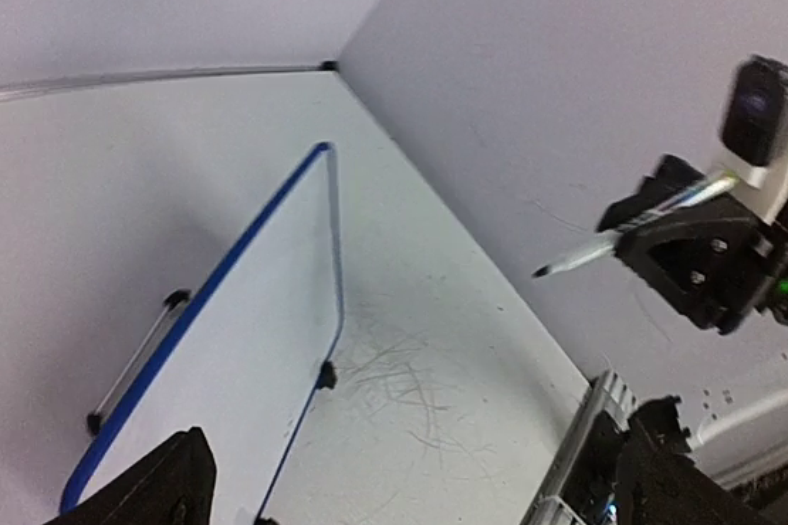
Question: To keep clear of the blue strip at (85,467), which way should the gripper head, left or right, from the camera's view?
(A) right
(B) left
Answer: A

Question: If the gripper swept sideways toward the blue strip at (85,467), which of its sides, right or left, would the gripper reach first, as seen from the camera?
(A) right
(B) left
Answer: A

